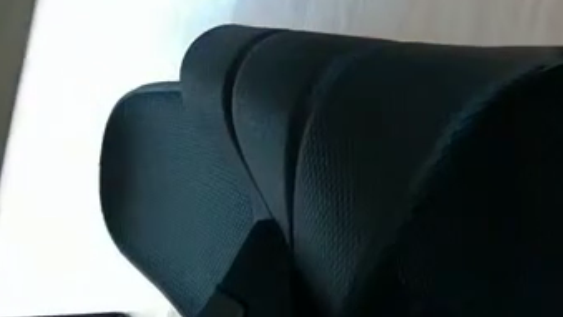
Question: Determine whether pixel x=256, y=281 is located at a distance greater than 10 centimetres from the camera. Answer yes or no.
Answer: No

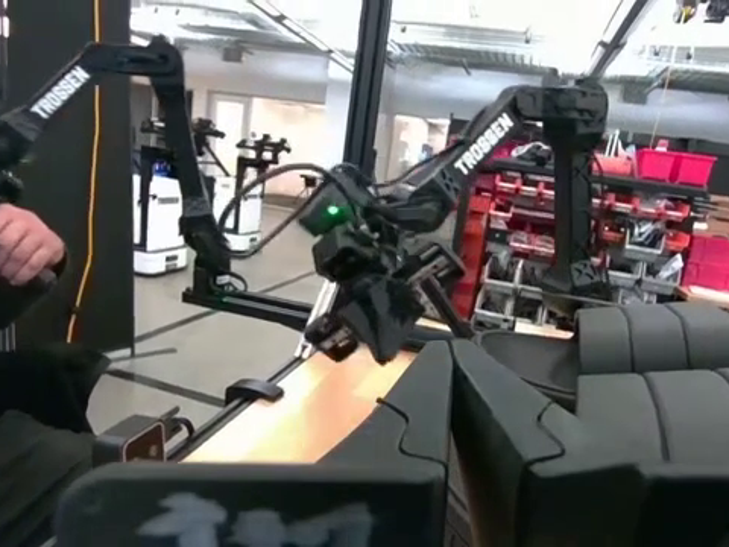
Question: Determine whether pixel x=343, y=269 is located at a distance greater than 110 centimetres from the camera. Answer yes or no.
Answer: No

